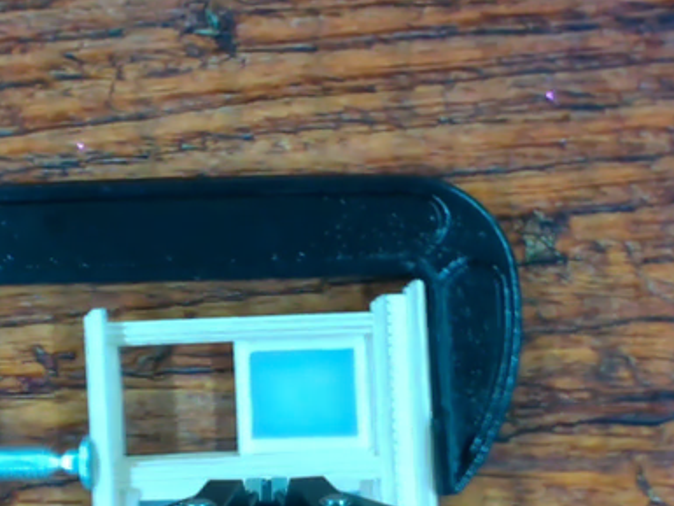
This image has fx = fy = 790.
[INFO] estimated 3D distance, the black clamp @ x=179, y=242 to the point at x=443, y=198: 119 mm.
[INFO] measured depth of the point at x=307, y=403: 354 mm.
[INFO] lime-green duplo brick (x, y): Not in the image.
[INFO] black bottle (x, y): No black bottle visible.
